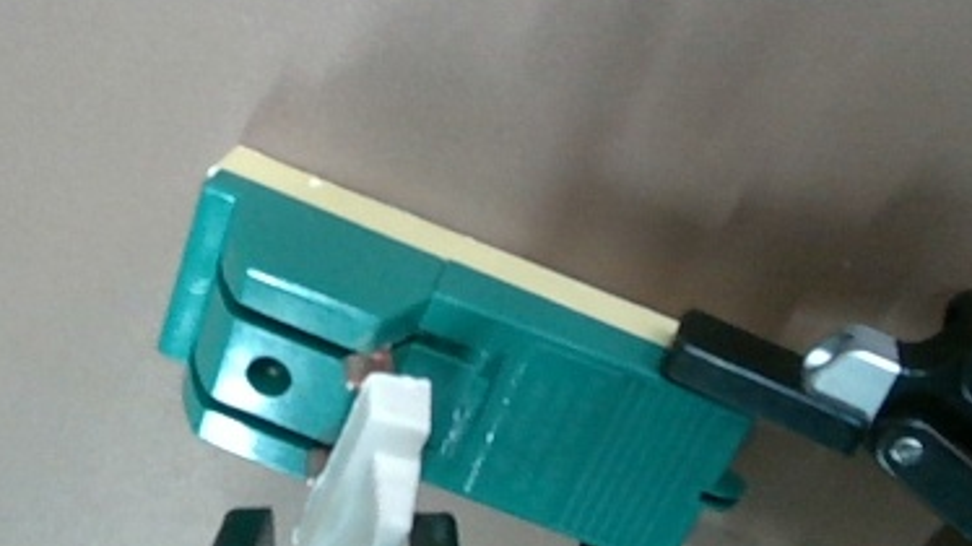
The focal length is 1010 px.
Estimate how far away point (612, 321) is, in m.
0.204
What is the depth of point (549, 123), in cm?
20.6
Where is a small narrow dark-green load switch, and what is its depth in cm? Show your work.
Position in the image: (560, 430)
Edges: (179, 276), (734, 498)
Apparent span = √((734 - 179)² + (498 - 276)²) = 598 px
Real span ≈ 11.9 cm
Distance from the camera = focal length × real span / apparent span = 1010 × 11.9 / 598 = 20.1 cm
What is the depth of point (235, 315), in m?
0.184
